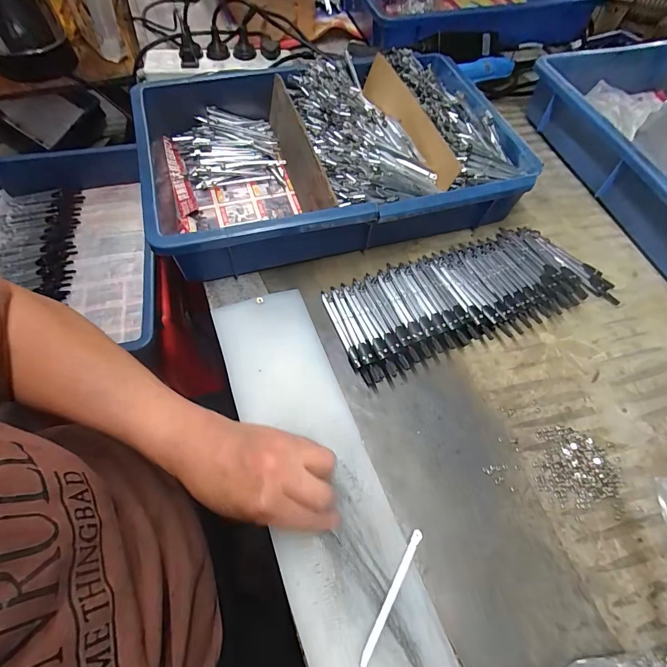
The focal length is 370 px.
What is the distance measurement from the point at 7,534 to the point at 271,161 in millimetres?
448

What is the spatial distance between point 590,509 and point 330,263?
0.334m

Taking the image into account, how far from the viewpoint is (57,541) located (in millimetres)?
194

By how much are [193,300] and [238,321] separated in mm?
226

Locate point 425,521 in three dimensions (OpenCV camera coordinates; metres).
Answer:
(0.073, 0.150, 0.296)

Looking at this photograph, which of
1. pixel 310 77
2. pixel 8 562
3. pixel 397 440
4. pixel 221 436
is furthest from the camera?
pixel 310 77

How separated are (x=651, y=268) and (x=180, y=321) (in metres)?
0.632

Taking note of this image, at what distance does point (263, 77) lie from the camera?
47.2 centimetres

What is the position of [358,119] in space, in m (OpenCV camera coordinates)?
(0.028, -0.241, 0.415)

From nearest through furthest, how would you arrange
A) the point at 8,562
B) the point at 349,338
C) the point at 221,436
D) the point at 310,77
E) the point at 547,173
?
the point at 8,562 < the point at 221,436 < the point at 349,338 < the point at 310,77 < the point at 547,173

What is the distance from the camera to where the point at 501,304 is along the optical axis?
0.387m

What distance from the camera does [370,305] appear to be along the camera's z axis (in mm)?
387

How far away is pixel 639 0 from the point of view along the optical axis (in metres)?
1.154

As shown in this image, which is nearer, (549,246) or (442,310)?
(442,310)

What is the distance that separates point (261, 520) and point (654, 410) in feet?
1.223

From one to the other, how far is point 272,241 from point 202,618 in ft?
1.080

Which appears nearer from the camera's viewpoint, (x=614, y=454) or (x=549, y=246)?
(x=614, y=454)

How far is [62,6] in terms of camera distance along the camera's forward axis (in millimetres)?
716

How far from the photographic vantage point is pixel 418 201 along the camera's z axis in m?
0.375

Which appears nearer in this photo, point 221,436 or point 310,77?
point 221,436

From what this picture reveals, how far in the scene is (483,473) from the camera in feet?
1.047

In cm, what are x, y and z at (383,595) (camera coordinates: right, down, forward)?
(3.6, 18.7, 26.7)

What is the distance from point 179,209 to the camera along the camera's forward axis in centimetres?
43.9
